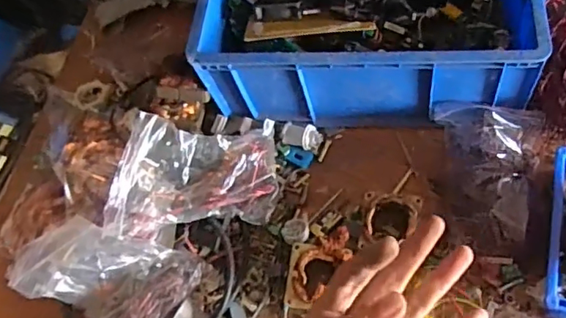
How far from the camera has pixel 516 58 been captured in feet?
2.057

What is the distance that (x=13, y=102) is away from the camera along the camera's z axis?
1.165 m

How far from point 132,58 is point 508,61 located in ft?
2.093

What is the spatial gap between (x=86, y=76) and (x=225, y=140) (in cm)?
32.9

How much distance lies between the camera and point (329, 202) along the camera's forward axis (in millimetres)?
791

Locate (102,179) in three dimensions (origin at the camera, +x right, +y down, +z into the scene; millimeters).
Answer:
(-240, 26, 771)

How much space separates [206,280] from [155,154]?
0.189 meters

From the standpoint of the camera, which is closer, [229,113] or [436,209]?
[436,209]

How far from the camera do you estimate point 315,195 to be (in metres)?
0.801

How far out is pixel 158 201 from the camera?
2.545ft

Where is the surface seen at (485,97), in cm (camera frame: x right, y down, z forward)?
(29.7, -9.0, 73.6)

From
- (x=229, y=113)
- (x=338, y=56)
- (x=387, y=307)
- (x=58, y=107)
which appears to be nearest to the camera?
(x=387, y=307)

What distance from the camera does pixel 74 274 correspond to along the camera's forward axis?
2.568 ft

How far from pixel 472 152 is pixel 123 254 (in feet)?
1.630

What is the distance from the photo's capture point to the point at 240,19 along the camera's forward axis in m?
0.821

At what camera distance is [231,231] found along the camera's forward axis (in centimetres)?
79.6

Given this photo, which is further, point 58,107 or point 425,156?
point 58,107

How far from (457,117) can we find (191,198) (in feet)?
1.328

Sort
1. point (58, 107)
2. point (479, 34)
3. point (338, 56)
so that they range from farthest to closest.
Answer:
1. point (58, 107)
2. point (479, 34)
3. point (338, 56)

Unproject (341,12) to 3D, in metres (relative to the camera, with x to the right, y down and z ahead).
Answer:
(0.083, -0.208, 0.733)

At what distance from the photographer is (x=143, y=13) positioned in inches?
39.36

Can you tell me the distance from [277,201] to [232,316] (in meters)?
0.165

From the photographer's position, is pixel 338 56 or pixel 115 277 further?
pixel 115 277
